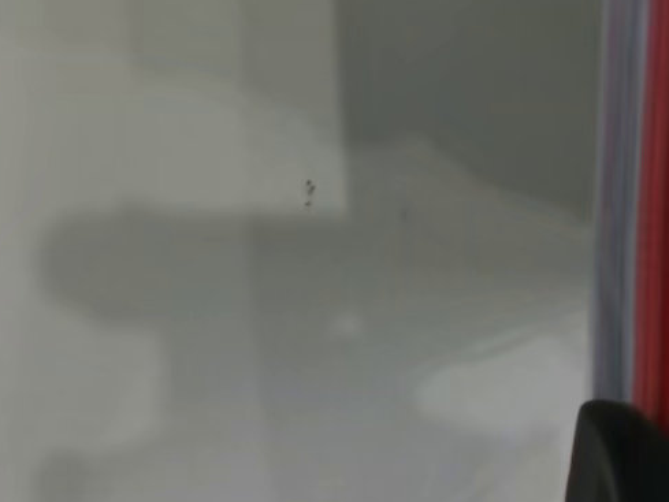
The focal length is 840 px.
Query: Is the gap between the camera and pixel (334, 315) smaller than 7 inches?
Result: No
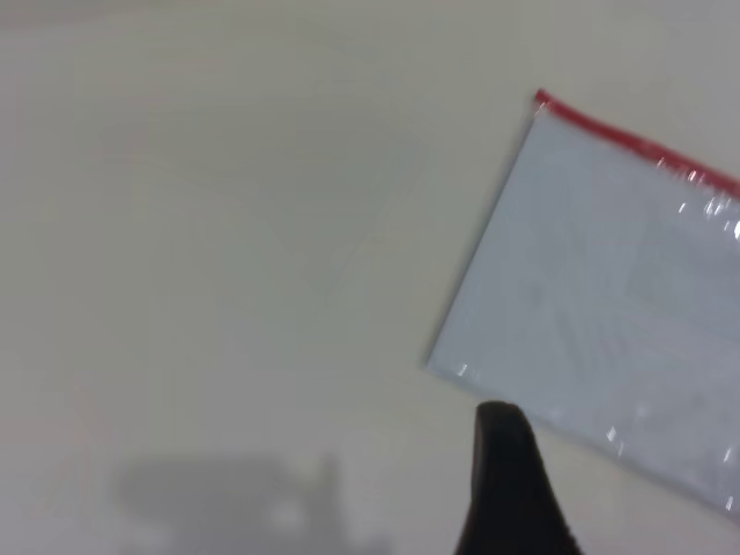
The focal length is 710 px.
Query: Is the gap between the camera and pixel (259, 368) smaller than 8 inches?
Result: No
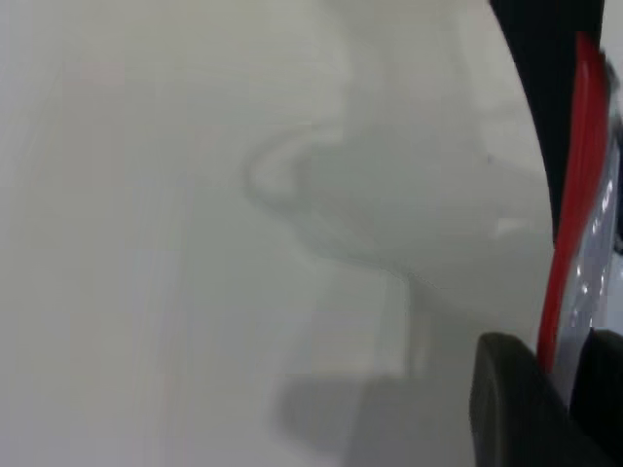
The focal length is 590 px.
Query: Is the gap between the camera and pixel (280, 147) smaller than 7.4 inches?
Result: No
